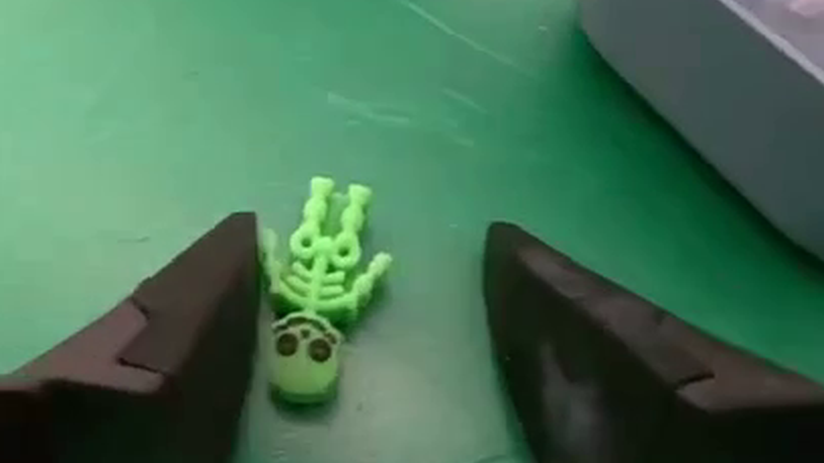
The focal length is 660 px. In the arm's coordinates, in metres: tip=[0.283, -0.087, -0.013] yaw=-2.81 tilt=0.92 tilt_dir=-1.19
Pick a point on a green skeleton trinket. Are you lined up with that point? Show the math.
Green skeleton trinket: pixel (316, 290)
Going straight down, the gripper lands at: (380, 250)
Error right in the image ≈ -0.011 m
Error up in the image ≈ -0.009 m
Image right, in the arm's axes = (cos(yaw), sin(yaw)) = (cos(-2.81), sin(-2.81)) = (-0.946, -0.326)
Image up, in the arm's axes = (-sin(yaw), cos(yaw)) = (0.326, -0.946)
Move = error right × image right + error up × image up = -0.011 × (-0.946, -0.326) + (-0.009) × (0.326, -0.946) = (0.007, 0.012) m
New position = tip + move = (0.283, -0.087) + (0.007, 0.012) = (0.290, -0.075) m
Distance to move = √(0.007² + 0.012²) = 0.014 m
Lined up (within 0.02 m)? 0.014 < 0.02, so yes
